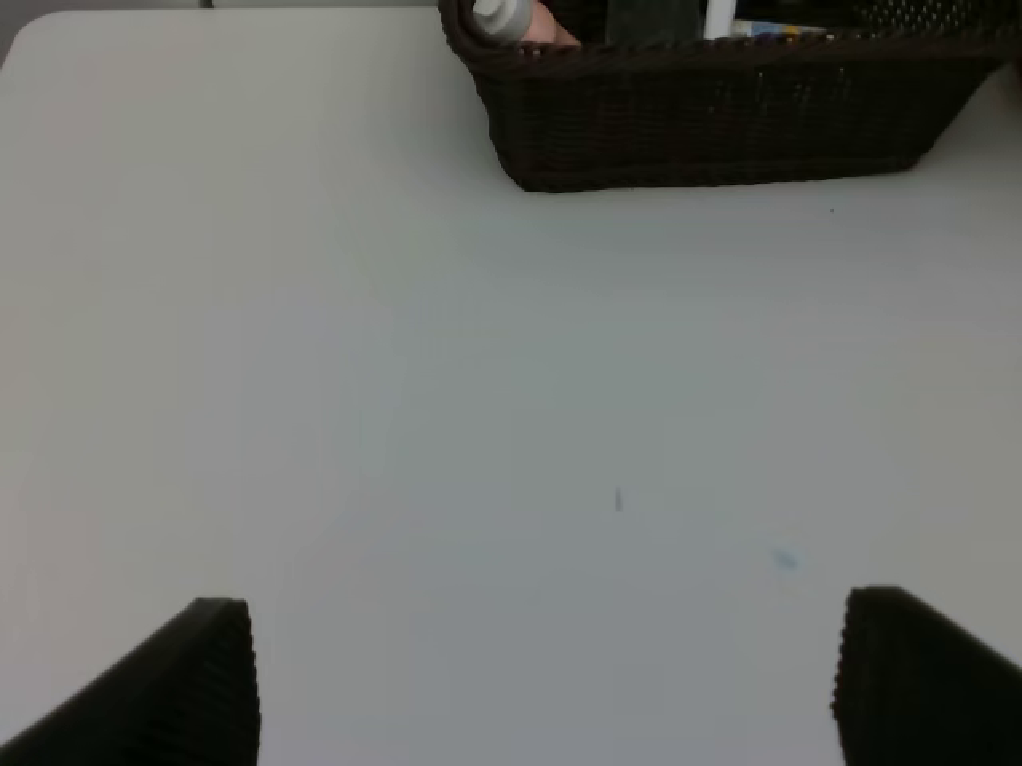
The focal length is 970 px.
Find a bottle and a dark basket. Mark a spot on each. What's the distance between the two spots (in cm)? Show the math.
Bottle: pixel (499, 27), depth: about 42.0 cm
Dark basket: pixel (853, 99), depth: about 45.5 cm
Gap across the image: about 16.6 cm
Depth gap = 45.5 - 42.0 = 3.5 cm
Distance = sqrt(gap across the image^2 + depth gap^2) = sqrt(16.6^2 + 3.5^2) = 17.0 cm
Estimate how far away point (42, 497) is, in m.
0.422
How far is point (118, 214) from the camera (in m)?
0.528
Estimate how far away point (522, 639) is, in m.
0.387
